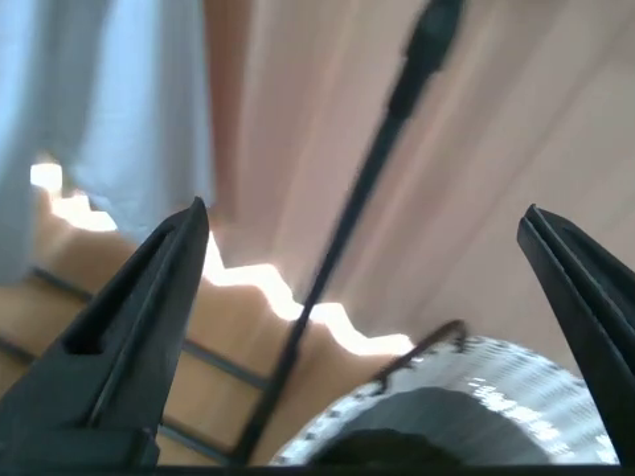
**Compute the depth difference, the surface at (177,196) minus the surface at (445,347). Measure in mm. No need to be exact.**
218

**Please tell me the depth of the surface at (577,277) as seen from the camera. Measure in mm. No need to be exact.**
105

**how far is the surface at (577,277) from the surface at (550,109) in real life
Measure in mm. No need to be exact.**
615

**How far is the surface at (498,216) from where the picture was taken in mm? No need to be exact.**
764

**how far away is the surface at (445,347) from the surface at (565,110)
Measure in mm. No need to be exact.**
394

